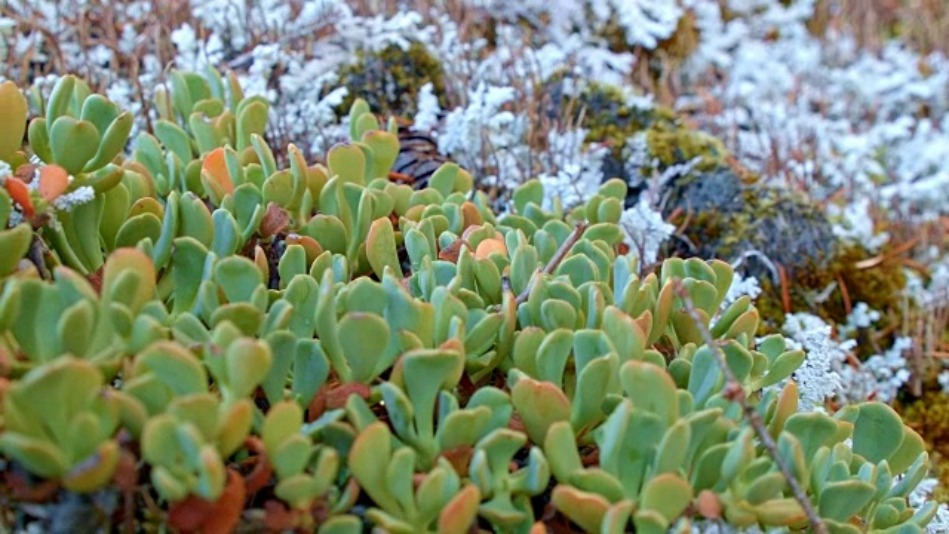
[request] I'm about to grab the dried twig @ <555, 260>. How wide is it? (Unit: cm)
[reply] 0.3
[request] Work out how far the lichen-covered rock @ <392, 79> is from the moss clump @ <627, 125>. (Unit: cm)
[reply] 11.2
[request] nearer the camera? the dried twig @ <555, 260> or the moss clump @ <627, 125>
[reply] dried twig
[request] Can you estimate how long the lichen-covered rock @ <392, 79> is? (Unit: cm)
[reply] 4.9
